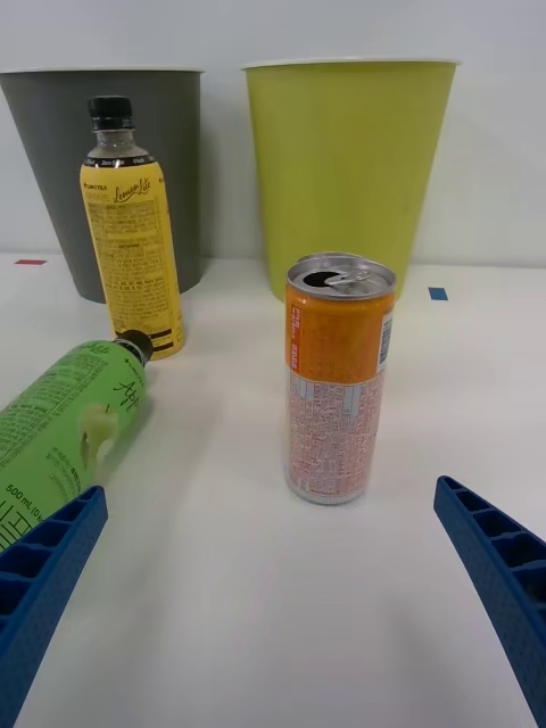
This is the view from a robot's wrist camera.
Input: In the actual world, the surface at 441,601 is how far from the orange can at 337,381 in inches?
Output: 4.6
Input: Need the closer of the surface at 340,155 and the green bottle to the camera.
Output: green bottle
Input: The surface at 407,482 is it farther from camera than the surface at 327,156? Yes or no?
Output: No.
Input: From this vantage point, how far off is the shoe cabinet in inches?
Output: No shoe cabinet in view.
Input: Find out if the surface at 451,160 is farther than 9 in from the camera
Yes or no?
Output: Yes.
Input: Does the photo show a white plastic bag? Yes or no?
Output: No.
